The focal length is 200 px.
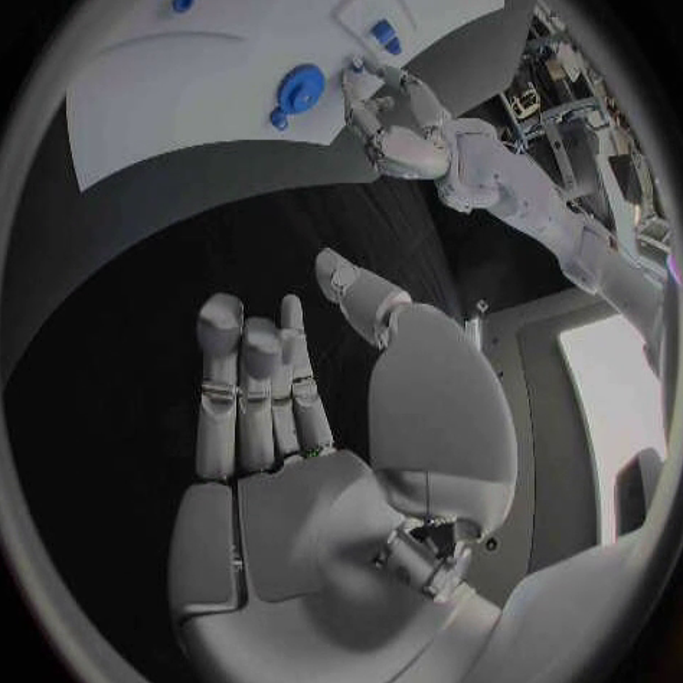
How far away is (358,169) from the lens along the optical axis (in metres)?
0.528

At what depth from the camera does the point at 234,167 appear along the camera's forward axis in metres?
0.225

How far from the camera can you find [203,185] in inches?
8.16

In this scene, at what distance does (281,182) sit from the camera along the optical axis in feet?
1.169

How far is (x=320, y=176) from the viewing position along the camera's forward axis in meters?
0.439

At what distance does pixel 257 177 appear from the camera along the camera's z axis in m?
0.288

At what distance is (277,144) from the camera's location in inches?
9.55

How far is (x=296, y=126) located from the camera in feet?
0.720

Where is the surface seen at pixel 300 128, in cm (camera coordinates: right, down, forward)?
(-6.3, -26.8, 23.1)

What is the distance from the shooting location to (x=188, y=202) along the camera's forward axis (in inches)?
8.20

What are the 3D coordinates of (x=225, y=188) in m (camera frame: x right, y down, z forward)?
(-0.192, -0.205, 0.249)
